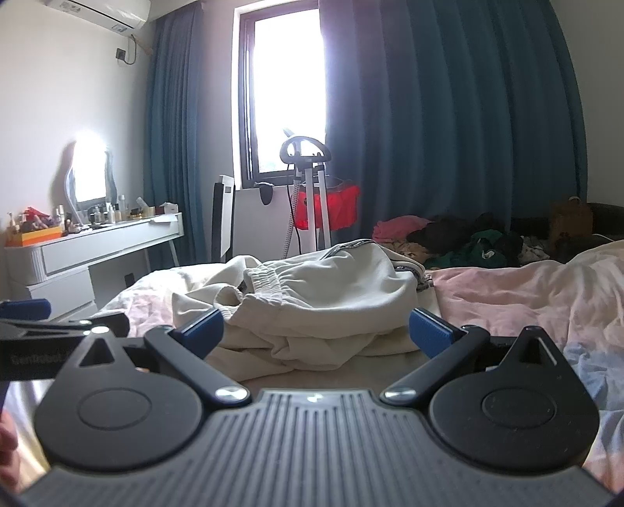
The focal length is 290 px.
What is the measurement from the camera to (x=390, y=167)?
1.516 meters

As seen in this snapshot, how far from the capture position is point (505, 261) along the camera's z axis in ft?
3.209

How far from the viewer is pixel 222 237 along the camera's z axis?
114.3cm

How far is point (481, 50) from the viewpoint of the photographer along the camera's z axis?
122.4 cm

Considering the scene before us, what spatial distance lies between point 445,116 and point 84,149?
216.3cm

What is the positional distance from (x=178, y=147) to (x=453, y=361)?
2.095 metres

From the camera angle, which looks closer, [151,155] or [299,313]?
[299,313]

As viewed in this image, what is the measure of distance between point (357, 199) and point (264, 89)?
112.6cm

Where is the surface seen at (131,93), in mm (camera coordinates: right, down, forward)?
(-1365, -1103, 1579)

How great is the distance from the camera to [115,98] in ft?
4.753

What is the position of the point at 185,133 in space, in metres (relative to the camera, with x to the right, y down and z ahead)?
(-0.904, -0.761, 1.729)

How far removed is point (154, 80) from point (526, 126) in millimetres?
2572

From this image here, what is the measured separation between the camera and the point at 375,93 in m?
1.452

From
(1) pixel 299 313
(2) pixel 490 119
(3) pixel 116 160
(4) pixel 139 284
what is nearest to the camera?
(1) pixel 299 313

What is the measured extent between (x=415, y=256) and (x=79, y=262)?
149.9 cm

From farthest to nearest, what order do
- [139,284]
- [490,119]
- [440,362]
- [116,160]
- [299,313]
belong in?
1. [116,160]
2. [490,119]
3. [139,284]
4. [299,313]
5. [440,362]

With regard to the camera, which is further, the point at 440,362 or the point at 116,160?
the point at 116,160

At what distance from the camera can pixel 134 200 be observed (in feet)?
5.690

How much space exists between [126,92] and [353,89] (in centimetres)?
160.1

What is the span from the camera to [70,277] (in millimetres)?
909

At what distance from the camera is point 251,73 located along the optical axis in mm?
1754

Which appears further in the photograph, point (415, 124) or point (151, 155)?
point (151, 155)

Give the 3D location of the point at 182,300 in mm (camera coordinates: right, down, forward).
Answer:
(-201, 83, 390)
